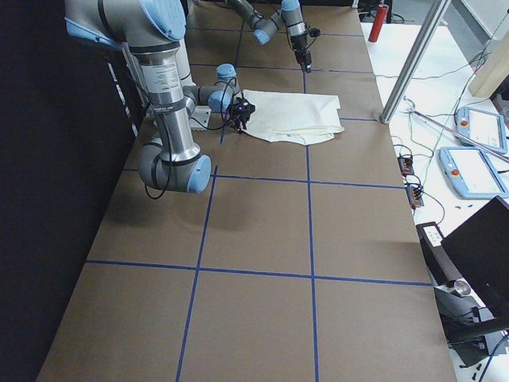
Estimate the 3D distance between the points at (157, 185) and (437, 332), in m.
0.966
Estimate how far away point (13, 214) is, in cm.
76.1
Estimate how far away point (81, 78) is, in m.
0.994
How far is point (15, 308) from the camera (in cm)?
79.5
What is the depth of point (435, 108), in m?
1.664
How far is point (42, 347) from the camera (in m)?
0.908
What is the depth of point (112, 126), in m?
1.239
